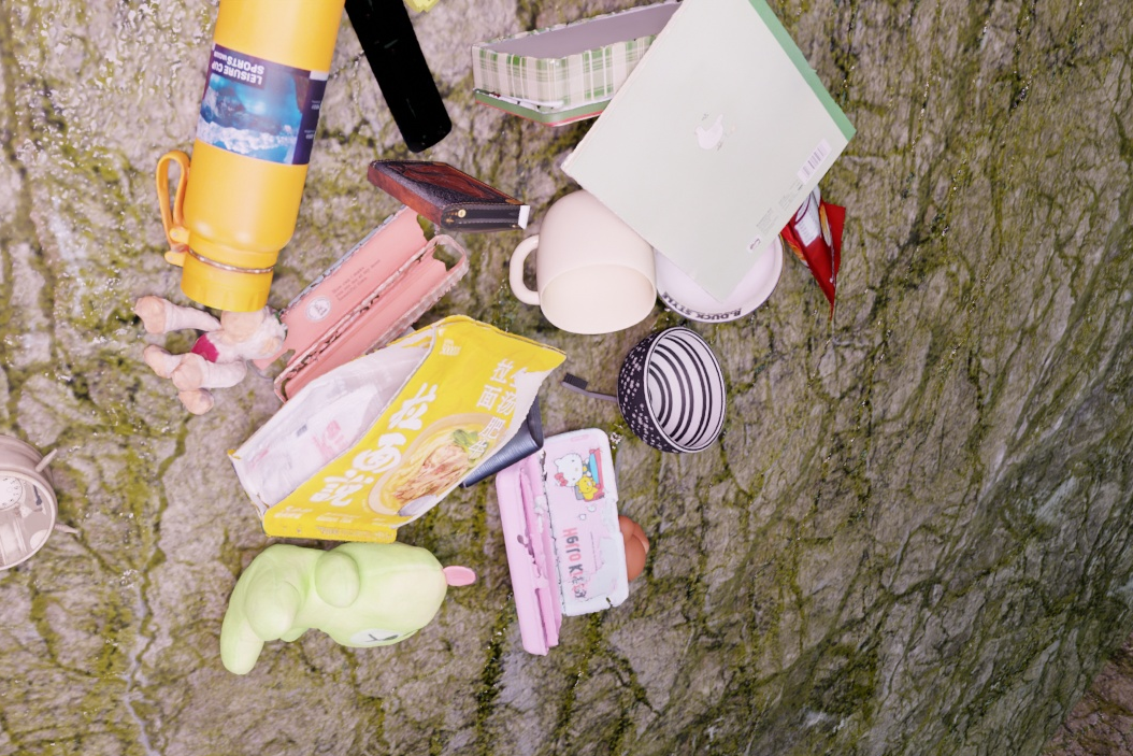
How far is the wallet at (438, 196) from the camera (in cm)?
71.5
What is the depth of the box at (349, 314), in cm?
76.3
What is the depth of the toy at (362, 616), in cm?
84.9
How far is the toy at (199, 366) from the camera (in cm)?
70.7
